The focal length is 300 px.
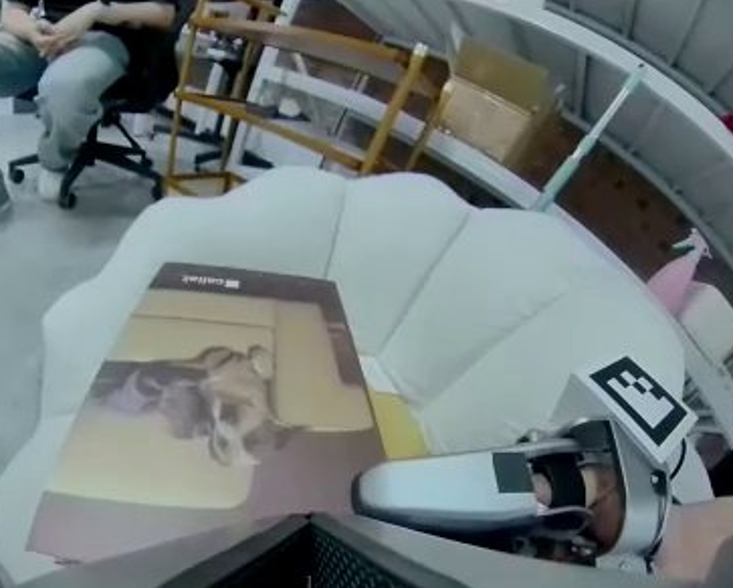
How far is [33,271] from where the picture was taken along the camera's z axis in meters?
0.821

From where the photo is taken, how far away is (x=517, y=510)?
109 mm

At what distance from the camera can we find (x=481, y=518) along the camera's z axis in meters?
0.109

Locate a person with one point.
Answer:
(69,23)

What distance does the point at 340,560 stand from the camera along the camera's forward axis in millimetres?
65

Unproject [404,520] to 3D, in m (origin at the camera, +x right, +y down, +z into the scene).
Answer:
(0.020, 0.096, 0.109)

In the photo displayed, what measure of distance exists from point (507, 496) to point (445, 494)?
0.029 meters

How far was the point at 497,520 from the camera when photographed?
10.9 cm

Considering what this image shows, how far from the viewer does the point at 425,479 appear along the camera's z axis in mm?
120

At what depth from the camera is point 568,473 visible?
0.127m

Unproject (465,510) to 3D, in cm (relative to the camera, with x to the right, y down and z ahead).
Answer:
(4.7, 9.1, 11.1)

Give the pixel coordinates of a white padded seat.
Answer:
[93,348]

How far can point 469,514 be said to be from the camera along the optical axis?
0.110m
